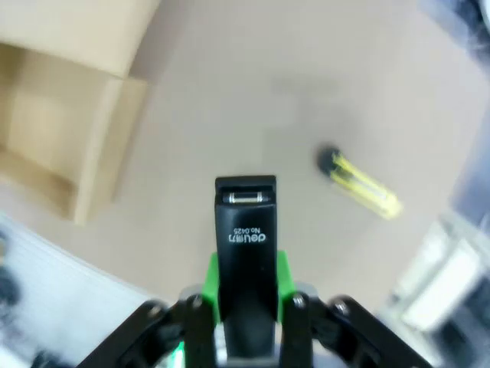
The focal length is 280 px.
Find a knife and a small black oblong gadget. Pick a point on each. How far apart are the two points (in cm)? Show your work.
Knife: pixel (360, 182), depth: about 36.4 cm
Small black oblong gadget: pixel (246, 246), depth: about 11.7 cm
Gap in the image plane: about 16.3 cm
Depth gap = 36.4 - 11.7 = 24.7 cm
Distance = sqrt(gap in the image plane^2 + depth gap^2) = sqrt(16.3^2 + 24.7^2) = 29.6 cm
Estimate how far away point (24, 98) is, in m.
0.311
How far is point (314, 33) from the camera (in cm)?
30.5
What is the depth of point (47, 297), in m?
0.593
